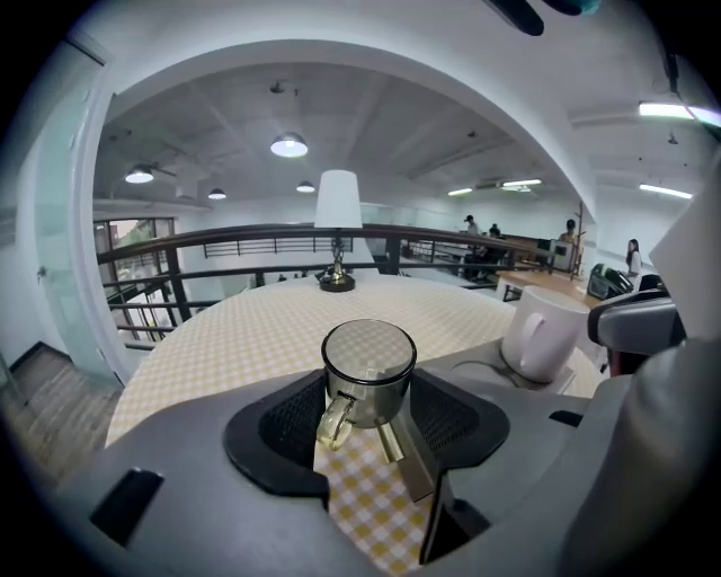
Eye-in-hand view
1. What's the camera's distance to the small lamp at pixel <338, 224>? Roughly is fine. Don't use digits.
four hundred seventy-six millimetres
2. Distance between the small steel cup at pixel <367, 379> and the small lamp at pixel <338, 224> please
Roughly is fine. Don't use digits.
four hundred sixty-six millimetres
3. Tell me how far it is between the surface at <343, 215> and the surface at <297, 309>. Roughly is fine. Don't use digits.
two hundred ninety-two millimetres
4. What distance is the small steel cup at pixel <367, 379> from the camera at? Roughly is fine. Don't use digits.
seventy-six millimetres
5. From the viewpoint of this shot, is the surface at <468, 274> under 5000 millimetres away?
yes
